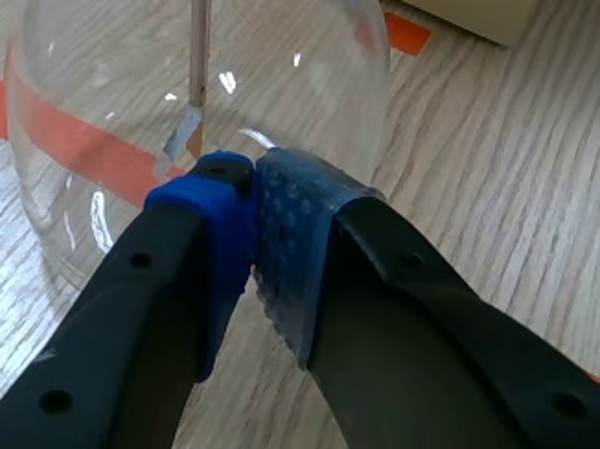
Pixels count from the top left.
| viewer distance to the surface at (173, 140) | 13.5 centimeters. |
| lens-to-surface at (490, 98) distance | 26.3 centimeters. |
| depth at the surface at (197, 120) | 13.4 centimeters. |
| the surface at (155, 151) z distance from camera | 13.6 centimeters. |
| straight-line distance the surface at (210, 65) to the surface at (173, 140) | 1.6 centimeters. |
